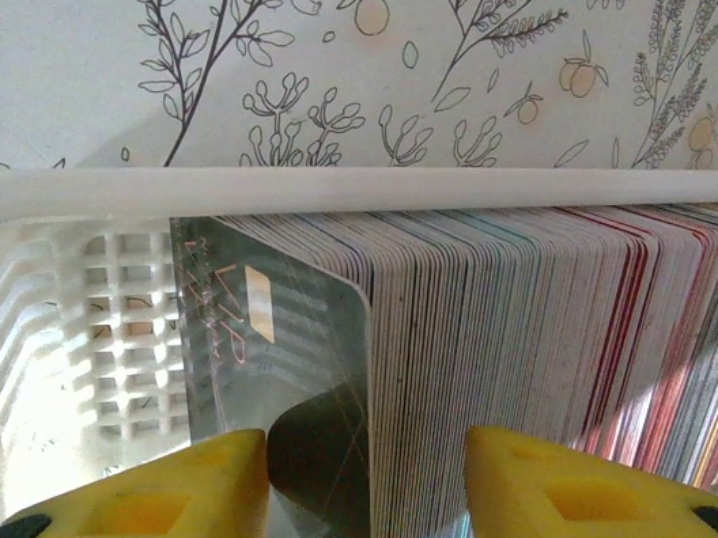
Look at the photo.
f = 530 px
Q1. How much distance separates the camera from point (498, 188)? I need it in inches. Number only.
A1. 4.1

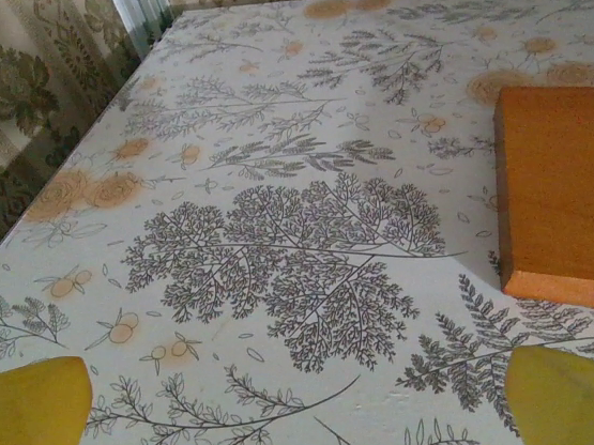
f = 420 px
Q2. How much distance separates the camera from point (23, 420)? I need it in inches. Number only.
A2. 2.9

